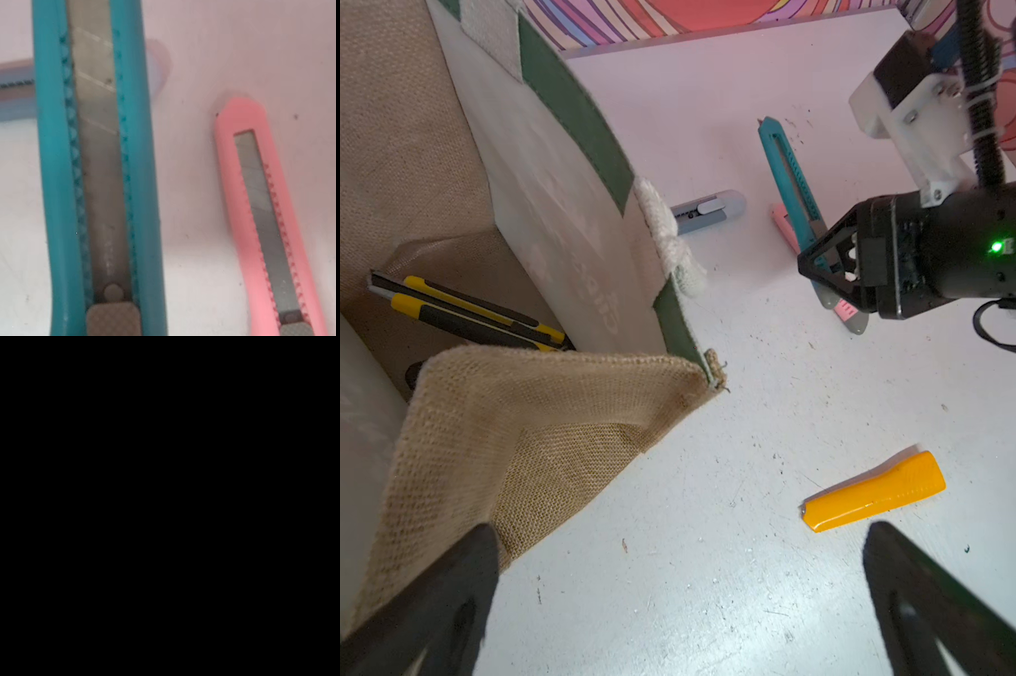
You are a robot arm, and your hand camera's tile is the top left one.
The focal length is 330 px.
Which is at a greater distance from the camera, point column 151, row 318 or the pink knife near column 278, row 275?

The pink knife near column 278, row 275.

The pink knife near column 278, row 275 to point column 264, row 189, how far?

4.0 cm.

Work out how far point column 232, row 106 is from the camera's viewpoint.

18.4 cm.

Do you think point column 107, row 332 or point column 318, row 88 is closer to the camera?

Point column 107, row 332.

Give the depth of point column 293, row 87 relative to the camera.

18.9 cm.

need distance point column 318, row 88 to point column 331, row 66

1.2 cm.

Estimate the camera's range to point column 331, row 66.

19.1 cm.

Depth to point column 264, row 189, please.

17.8 cm.

